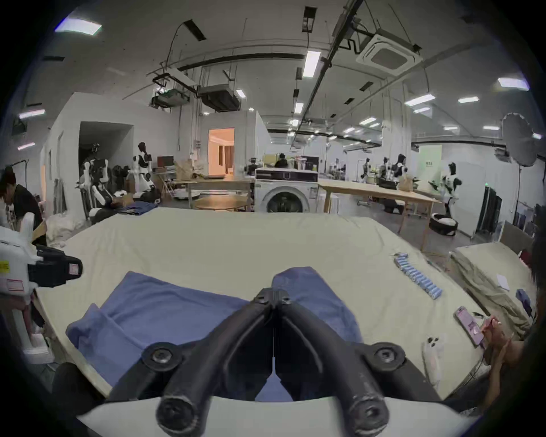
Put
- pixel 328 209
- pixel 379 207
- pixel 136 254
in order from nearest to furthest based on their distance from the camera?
pixel 136 254 < pixel 328 209 < pixel 379 207

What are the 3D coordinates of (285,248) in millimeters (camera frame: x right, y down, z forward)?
(49, 119, 629)

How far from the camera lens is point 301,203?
4.961 feet

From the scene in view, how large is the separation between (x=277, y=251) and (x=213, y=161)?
6.701m

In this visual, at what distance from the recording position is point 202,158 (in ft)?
19.499

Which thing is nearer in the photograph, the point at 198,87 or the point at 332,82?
the point at 198,87

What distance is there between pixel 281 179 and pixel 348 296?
1.197m

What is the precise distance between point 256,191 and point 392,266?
1243 mm

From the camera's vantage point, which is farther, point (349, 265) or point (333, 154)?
point (333, 154)

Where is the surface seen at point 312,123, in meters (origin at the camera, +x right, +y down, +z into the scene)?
(2.046, -4.888, 7.280)

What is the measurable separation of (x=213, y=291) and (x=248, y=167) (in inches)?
105.69

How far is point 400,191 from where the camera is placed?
5.600ft

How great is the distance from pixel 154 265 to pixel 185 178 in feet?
4.541

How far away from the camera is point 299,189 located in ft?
4.761

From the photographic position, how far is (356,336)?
25.2cm

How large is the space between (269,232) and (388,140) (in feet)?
22.299

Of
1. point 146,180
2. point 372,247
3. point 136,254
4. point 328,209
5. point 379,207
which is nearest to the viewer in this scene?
point 136,254

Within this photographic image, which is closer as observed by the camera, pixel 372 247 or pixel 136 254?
pixel 136 254

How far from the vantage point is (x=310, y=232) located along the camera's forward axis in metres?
0.796

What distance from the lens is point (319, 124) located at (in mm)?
7249

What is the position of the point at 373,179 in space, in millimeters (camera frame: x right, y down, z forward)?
(3924, -1541, 5402)

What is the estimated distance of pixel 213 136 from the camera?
5922 mm

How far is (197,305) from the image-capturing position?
321 mm
